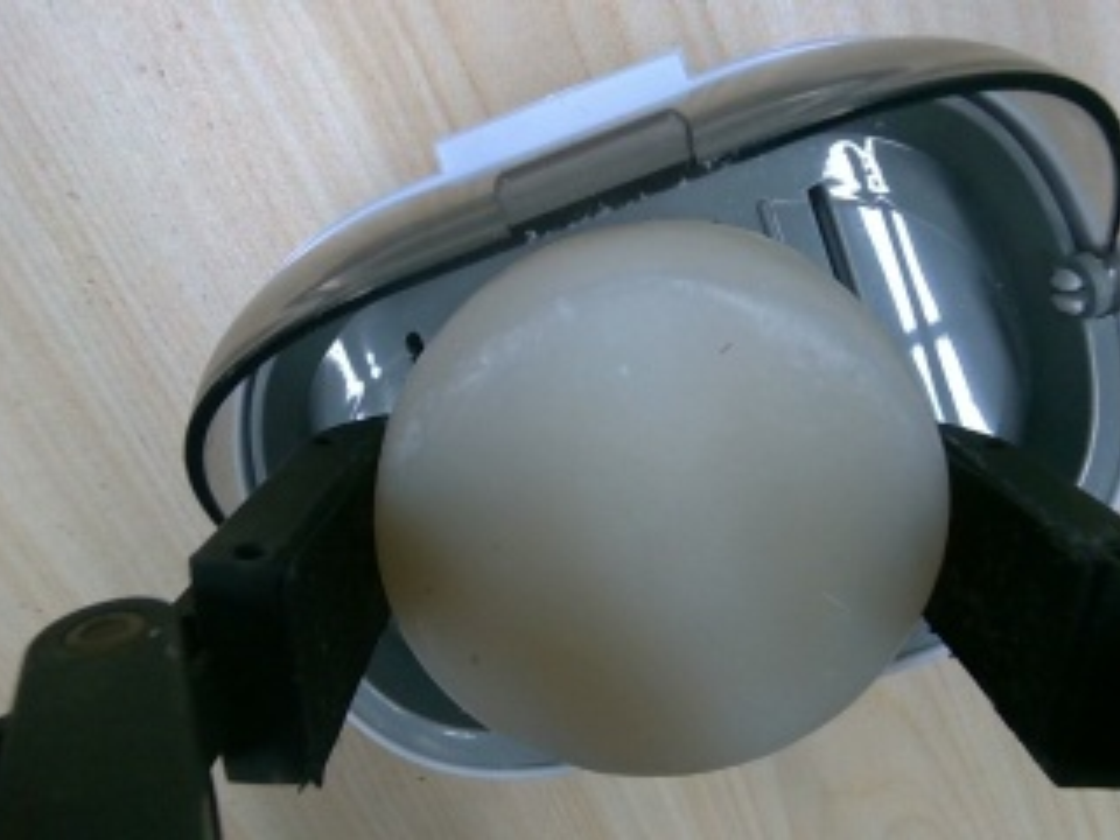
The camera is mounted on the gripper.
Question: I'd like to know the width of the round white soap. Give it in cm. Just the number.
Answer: 6.1

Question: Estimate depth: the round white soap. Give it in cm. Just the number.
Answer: 7.5

